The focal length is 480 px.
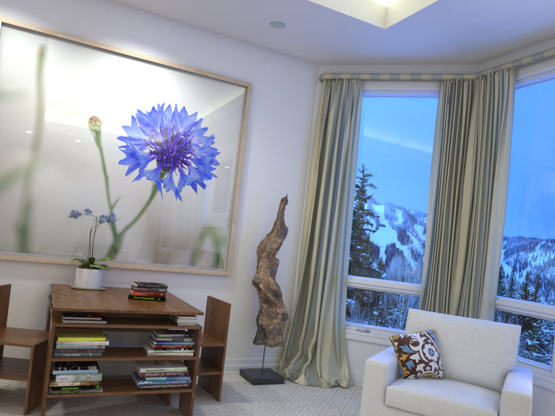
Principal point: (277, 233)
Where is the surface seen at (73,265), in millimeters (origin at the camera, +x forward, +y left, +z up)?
(3145, 1333, -209)

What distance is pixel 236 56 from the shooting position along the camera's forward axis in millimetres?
3595

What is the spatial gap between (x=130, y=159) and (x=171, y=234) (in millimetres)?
587

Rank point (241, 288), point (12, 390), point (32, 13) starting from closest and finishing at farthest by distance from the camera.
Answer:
point (12, 390)
point (32, 13)
point (241, 288)

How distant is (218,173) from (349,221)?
1.08 metres

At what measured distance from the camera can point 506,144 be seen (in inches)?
127

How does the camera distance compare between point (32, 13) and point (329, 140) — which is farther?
point (329, 140)

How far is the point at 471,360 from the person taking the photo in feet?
8.86

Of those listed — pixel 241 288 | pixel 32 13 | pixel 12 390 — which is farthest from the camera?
pixel 241 288

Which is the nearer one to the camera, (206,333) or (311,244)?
(206,333)

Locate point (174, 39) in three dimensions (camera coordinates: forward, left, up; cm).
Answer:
(339, 72, 137)

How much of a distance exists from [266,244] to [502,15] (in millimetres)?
2075

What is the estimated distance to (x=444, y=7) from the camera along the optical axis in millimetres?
2821

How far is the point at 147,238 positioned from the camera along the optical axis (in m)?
3.34

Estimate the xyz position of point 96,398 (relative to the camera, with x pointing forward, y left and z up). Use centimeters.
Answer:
(280, 106, -96)

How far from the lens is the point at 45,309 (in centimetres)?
308

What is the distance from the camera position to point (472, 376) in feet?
8.79

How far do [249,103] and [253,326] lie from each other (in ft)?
5.60

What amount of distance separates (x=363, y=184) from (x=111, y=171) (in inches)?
75.0

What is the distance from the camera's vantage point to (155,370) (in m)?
2.51

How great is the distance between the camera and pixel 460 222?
347cm

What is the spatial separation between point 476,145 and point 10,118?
10.2 feet

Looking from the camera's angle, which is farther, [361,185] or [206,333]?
[361,185]
